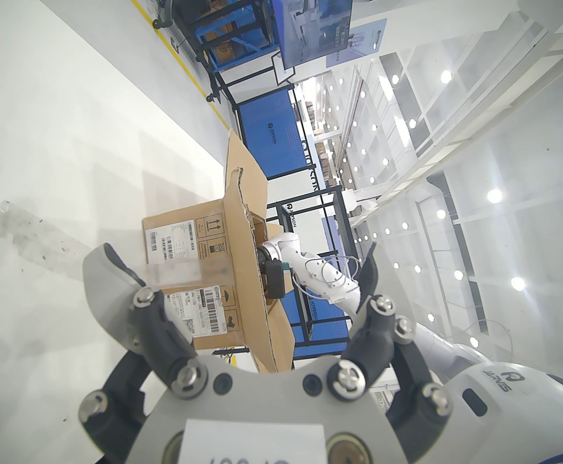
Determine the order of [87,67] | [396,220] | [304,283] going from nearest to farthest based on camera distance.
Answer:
[87,67], [304,283], [396,220]

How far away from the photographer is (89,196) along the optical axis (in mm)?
281

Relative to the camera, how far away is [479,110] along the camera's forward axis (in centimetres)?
272.1

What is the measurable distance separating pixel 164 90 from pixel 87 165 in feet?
6.326

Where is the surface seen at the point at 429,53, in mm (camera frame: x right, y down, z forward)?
(2744, -3116, 3288)

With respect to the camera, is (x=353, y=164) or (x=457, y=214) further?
(x=353, y=164)

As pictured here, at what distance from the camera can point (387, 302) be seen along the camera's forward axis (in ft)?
0.264

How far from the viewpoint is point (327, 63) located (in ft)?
9.896

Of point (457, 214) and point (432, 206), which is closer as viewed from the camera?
point (457, 214)

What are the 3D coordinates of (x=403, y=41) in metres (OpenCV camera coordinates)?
(1.960, -2.837, 2.834)

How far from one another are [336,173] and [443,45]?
3.215m

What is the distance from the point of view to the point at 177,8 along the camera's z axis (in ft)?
5.816

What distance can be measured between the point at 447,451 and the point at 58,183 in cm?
67.7

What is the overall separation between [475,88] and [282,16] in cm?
304.9

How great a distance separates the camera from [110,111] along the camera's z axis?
1.115 feet

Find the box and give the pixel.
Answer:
(194, 263)

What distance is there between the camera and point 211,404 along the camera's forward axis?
54mm

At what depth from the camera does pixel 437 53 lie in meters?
3.212
